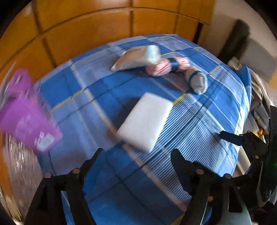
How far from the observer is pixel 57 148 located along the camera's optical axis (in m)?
0.146

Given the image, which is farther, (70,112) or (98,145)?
(70,112)

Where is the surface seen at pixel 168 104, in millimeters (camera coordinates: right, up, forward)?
(52, 28, 177)

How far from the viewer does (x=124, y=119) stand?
183mm

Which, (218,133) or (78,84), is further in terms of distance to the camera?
(78,84)

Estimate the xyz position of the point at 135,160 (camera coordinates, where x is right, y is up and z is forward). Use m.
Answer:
(-0.003, -0.057, 0.146)

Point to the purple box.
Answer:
[28,119]

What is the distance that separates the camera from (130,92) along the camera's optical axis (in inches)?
8.38

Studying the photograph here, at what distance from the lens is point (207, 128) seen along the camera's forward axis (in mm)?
175

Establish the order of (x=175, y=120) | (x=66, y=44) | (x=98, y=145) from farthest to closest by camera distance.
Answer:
(x=66, y=44) > (x=175, y=120) > (x=98, y=145)

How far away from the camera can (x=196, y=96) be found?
214 millimetres

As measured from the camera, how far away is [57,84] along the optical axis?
22.5 cm

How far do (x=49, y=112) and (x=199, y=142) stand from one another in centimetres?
29.3

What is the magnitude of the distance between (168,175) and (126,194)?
65mm

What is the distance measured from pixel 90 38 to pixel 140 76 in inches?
11.92

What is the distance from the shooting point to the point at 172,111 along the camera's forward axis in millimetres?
190

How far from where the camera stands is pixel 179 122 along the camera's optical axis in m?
0.181

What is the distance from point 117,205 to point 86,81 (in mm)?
262
